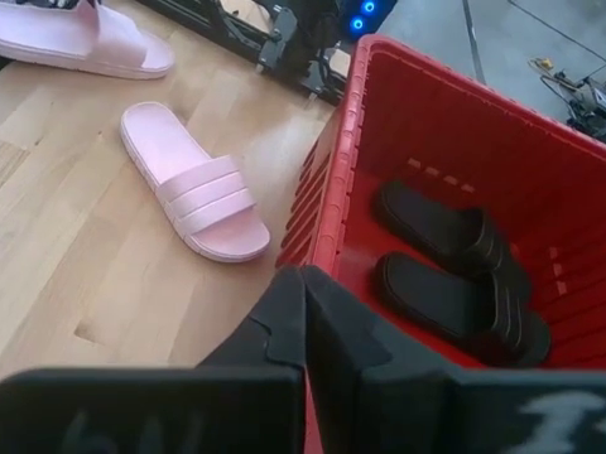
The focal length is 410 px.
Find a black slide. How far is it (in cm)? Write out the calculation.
Pixel: (470, 310)
Edge pixels: (385, 257), (547, 351)
Span in the image = √((547 − 385)² + (351 − 257)²) = 187 px
Physical span ≈ 25.3 cm
Distance = focal length × physical span / span in the image = 410 × 25.3 / 187 = 55.5 cm
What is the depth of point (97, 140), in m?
0.518
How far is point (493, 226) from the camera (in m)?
0.601
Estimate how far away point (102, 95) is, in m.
0.559
